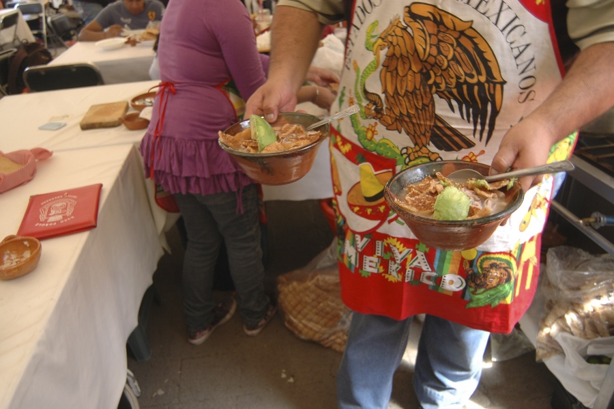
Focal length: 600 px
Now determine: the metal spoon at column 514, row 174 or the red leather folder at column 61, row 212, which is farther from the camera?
For the metal spoon at column 514, row 174 versus the red leather folder at column 61, row 212, the deeper object is the red leather folder.
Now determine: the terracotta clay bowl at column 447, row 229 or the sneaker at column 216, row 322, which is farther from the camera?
For the terracotta clay bowl at column 447, row 229 versus the sneaker at column 216, row 322, the deeper object is the sneaker.
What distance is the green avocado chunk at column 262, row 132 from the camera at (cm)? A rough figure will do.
The z-distance from the camera to the green avocado chunk at column 262, row 132 is 105 cm.
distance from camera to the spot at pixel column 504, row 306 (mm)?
The spot at pixel column 504, row 306 sits 1177 mm from the camera.
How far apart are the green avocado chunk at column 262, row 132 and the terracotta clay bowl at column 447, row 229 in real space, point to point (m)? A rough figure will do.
The vector from the green avocado chunk at column 262, row 132 to the terracotta clay bowl at column 447, row 229 has a length of 0.38 m.
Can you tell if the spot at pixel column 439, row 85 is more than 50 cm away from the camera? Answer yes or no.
Yes
